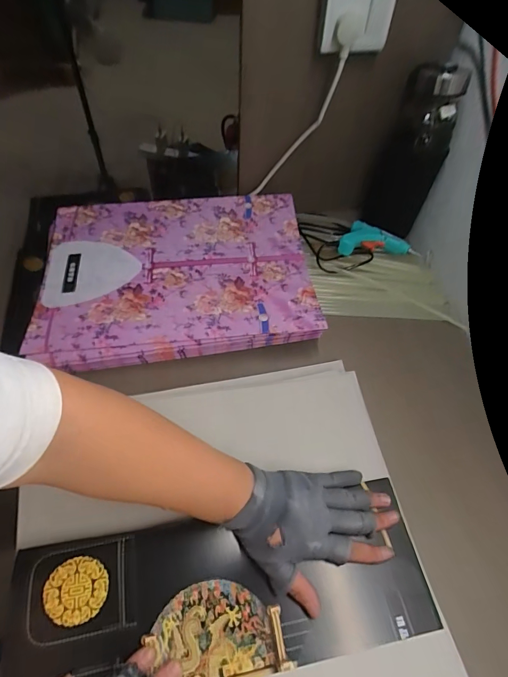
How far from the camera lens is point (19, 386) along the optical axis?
0.243 metres

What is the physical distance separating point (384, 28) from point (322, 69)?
0.278ft

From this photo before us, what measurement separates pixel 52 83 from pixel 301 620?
2.798 meters

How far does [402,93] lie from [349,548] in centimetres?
60.2

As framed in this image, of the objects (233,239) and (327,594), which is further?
(233,239)

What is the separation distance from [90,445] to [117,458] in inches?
0.86

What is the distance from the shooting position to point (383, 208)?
0.656m

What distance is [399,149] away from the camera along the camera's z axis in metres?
0.585

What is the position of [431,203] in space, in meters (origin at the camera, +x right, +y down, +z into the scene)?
(0.290, -0.222, 0.631)

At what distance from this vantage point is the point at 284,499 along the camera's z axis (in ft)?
1.251

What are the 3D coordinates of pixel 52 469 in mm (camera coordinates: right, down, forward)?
(-143, 93, 274)

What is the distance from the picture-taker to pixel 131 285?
563 mm

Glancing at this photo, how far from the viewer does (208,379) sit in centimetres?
50.7

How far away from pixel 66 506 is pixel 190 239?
40.1 cm

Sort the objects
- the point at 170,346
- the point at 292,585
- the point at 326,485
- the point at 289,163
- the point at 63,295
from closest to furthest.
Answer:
the point at 292,585 < the point at 326,485 < the point at 170,346 < the point at 63,295 < the point at 289,163

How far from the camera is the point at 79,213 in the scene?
2.097ft

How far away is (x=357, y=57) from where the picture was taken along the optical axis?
0.499m

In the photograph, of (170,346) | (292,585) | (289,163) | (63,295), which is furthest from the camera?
(289,163)

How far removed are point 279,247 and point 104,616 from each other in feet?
1.646

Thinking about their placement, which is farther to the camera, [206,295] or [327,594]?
[206,295]

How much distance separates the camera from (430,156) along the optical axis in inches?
22.14

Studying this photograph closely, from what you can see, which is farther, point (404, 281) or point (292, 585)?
point (404, 281)

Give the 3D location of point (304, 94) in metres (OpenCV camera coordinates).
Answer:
(0.076, -0.365, 0.576)
